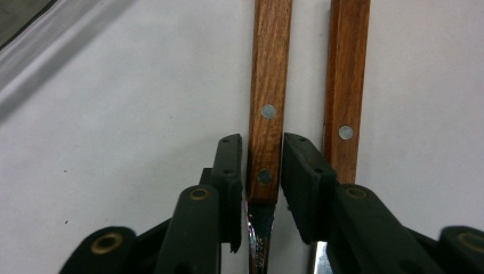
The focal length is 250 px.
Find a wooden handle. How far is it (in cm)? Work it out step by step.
Pixel: (267, 11)
Edge pixels: (251, 99), (283, 102)
Apparent span = sqrt((283 - 251)^2 + (102 - 99)^2) = 32 px
Actual span ≈ 1.2 cm
Distance = focal length * actual span / apparent span = 250 * 1.2 / 32 = 9.4 cm
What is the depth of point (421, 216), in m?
0.109
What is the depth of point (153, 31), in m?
0.115
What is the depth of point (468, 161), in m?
0.111
